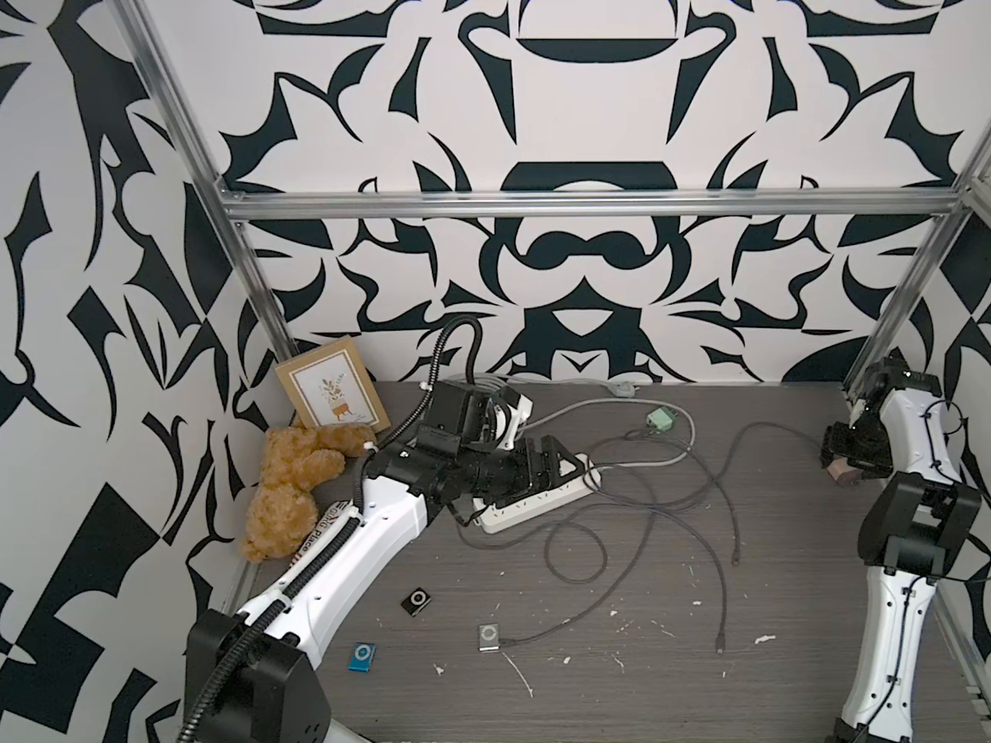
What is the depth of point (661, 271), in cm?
106.3
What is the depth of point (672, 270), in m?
1.065
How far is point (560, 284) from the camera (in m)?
1.080
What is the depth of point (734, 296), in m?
1.110
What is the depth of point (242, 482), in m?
1.040
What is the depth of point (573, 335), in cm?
117.2
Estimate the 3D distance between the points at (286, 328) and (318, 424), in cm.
22.0
